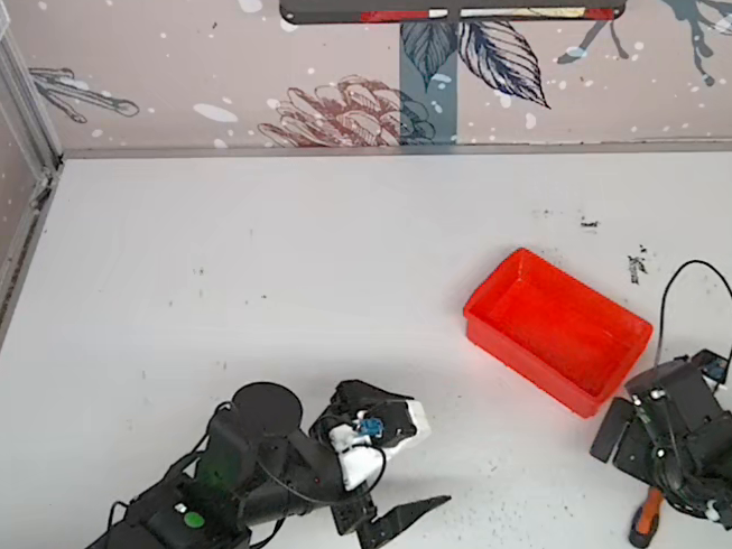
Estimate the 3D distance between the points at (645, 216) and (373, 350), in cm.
44.1
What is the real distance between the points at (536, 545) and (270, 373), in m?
0.36
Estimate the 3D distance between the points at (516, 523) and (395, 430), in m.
0.31
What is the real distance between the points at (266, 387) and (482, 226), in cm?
53.8
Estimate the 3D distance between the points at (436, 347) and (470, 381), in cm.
5.9
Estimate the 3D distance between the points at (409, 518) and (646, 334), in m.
0.41
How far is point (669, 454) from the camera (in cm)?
74.3
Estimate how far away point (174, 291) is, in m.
1.08
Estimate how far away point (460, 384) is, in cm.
98.2
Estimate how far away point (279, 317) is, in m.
1.06
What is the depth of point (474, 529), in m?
0.87
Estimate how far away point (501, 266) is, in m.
1.02
